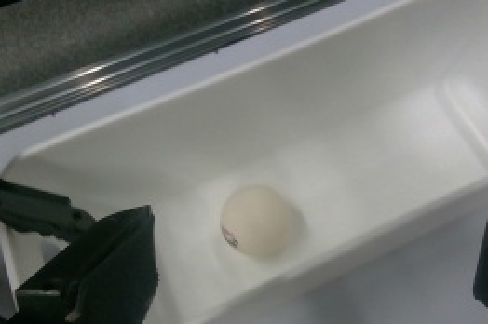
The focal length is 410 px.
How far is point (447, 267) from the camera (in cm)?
23.9
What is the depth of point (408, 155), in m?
0.264
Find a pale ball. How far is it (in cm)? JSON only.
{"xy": [254, 220], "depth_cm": 25.2}
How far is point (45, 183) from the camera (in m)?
0.187
